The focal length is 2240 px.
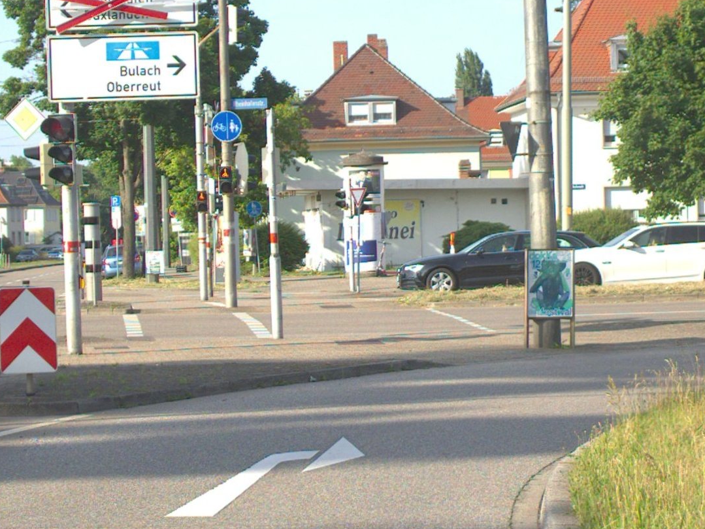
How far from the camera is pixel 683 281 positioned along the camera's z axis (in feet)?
143

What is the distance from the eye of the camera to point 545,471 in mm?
14913

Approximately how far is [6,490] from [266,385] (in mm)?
8521

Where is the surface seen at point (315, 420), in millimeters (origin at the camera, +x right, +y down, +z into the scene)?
(-307, 1303, 18812)

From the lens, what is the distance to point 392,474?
14.7 meters

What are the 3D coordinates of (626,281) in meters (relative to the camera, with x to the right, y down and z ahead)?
(5.39, 0.33, 44.15)

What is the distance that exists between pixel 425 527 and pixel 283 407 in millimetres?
7973

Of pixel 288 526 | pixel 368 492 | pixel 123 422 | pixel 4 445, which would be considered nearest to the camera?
pixel 288 526

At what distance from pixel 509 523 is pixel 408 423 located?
20.2 feet

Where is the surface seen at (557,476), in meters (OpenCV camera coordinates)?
(1.34, 1.37, 14.61)

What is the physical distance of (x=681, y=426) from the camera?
1481cm

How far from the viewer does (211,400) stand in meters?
20.8

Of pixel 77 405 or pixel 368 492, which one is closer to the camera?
pixel 368 492

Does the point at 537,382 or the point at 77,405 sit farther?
the point at 537,382

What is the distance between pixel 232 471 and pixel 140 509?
2123mm

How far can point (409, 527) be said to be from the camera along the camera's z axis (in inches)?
472

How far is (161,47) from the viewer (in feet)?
94.8

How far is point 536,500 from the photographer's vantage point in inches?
525

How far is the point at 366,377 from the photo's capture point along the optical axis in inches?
936

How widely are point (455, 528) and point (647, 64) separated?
6063 cm

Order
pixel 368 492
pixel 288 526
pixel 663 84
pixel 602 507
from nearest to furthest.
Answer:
pixel 602 507, pixel 288 526, pixel 368 492, pixel 663 84

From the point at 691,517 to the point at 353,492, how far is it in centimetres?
385

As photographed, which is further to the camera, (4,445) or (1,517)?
(4,445)
